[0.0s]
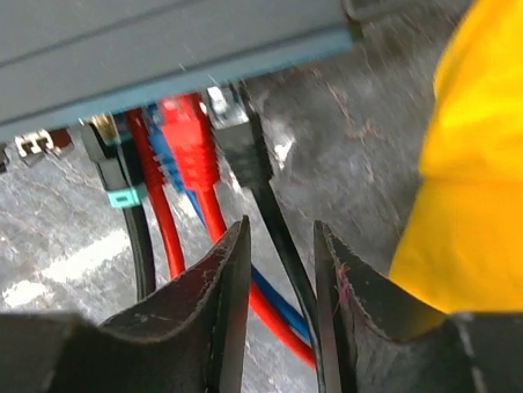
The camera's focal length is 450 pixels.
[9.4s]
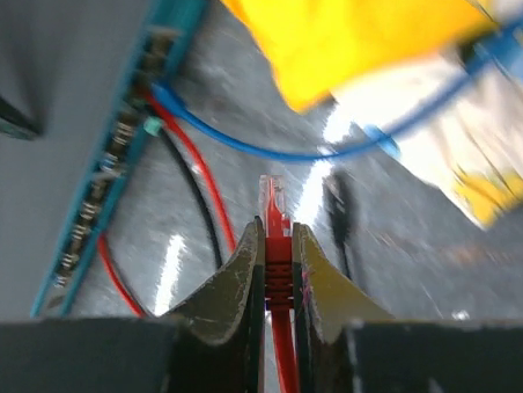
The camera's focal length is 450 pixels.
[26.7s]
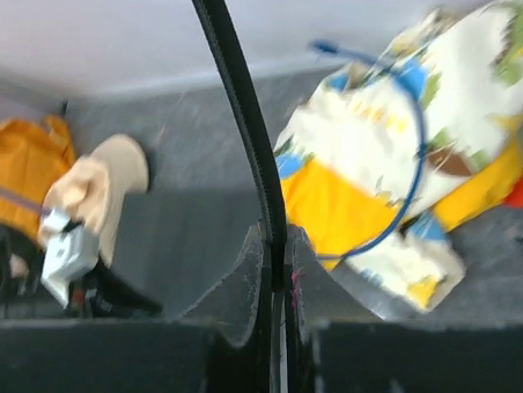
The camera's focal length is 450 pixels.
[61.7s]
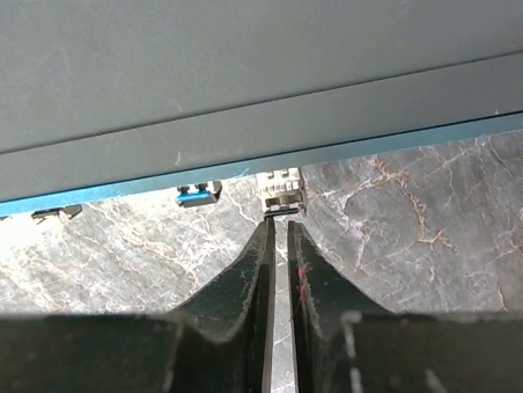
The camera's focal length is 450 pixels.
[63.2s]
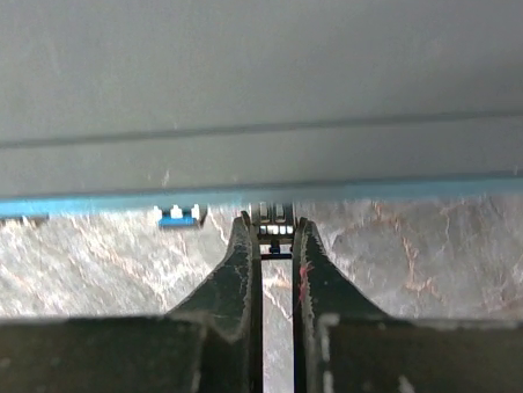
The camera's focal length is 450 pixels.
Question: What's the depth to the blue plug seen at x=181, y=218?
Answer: About 14cm.

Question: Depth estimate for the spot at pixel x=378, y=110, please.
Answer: About 11cm.

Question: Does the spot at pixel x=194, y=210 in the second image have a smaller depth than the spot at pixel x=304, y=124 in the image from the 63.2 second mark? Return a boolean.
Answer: False

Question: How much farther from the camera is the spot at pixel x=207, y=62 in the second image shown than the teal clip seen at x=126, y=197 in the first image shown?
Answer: 17cm.

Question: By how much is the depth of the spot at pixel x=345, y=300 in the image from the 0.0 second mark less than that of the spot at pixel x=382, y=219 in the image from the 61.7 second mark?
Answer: 10cm.

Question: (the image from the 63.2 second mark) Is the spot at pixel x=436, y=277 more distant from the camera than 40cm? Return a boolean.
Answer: False

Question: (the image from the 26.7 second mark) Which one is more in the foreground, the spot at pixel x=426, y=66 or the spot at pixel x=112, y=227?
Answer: The spot at pixel x=426, y=66.

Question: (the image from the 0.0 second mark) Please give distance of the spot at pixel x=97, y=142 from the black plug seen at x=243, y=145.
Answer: About 4cm.

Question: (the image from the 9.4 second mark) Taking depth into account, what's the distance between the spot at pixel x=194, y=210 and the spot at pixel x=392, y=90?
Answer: About 20cm.

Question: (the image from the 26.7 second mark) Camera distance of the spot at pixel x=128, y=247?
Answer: About 72cm.

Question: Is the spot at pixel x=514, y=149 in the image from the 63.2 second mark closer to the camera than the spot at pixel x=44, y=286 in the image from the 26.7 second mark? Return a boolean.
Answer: True

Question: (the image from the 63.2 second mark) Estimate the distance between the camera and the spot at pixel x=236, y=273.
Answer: About 10cm.

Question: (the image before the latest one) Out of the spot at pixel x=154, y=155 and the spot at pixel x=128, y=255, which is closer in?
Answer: The spot at pixel x=154, y=155.

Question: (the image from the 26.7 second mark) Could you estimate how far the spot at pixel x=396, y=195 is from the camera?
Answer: About 48cm.

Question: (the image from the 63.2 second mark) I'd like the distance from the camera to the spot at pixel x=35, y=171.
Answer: About 13cm.

